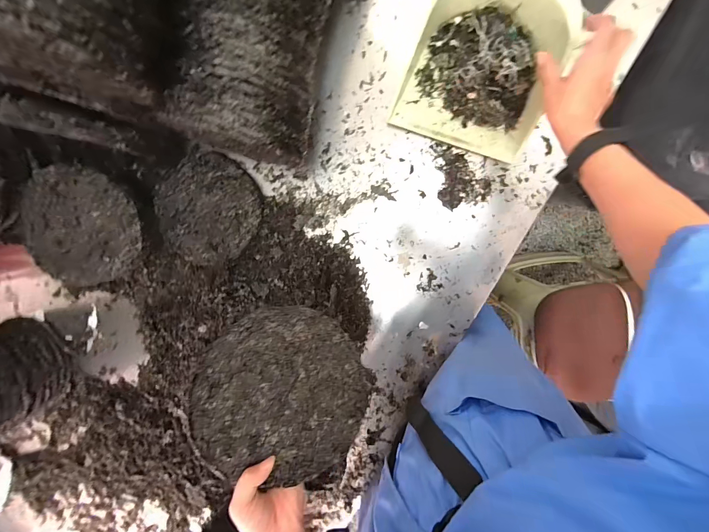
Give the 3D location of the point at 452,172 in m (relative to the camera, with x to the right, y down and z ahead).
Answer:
(0.167, -0.160, 0.531)

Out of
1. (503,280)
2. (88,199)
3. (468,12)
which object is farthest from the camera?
(503,280)

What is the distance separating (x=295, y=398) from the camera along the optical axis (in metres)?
0.368

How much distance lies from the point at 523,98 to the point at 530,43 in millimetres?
76

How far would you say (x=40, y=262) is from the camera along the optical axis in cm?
55.0

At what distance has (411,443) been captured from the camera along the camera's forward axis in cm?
41.8

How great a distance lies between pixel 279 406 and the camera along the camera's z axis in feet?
1.184

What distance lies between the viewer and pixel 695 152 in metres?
0.531

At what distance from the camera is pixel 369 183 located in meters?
0.557

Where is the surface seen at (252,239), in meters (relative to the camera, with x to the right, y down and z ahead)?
(-0.190, -0.049, 0.576)

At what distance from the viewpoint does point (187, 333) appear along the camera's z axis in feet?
1.913

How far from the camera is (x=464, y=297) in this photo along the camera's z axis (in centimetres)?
55.9

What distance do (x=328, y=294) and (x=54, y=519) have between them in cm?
95.4

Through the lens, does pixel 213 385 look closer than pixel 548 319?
Yes

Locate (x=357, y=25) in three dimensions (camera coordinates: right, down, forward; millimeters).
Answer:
(5, -405, 522)

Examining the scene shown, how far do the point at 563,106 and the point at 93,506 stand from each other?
123.2cm

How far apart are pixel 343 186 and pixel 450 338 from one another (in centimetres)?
34.3

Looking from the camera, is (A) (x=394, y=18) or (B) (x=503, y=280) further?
(B) (x=503, y=280)

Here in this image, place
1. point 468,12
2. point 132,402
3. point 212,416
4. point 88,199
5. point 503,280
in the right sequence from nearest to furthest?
1. point 212,416
2. point 468,12
3. point 88,199
4. point 132,402
5. point 503,280

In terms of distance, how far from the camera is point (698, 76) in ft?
1.743

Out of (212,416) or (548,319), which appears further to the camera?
(548,319)

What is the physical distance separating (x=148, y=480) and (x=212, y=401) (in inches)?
22.39

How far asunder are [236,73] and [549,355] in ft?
2.630
